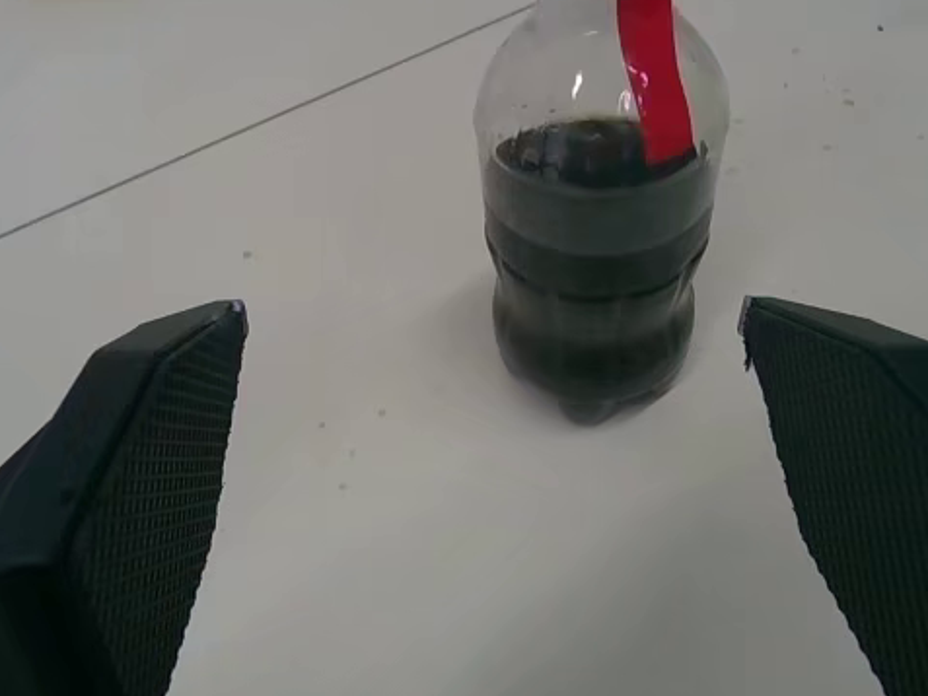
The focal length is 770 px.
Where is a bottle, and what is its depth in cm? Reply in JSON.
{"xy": [600, 121], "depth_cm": 15.9}
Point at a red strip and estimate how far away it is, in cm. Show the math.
Location: (642, 10)
Opposite edges: (629, 78), (677, 70)
Size in pixels = sqrt((677 - 629)^2 + (78 - 70)^2) = 49 px
Real size: about 1.0 cm
Distance = focal length * real size / size in pixels = 770 * 1.0 / 49 = 15.7 cm
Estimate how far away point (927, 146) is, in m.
0.283
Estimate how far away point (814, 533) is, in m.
0.085
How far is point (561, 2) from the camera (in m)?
0.151
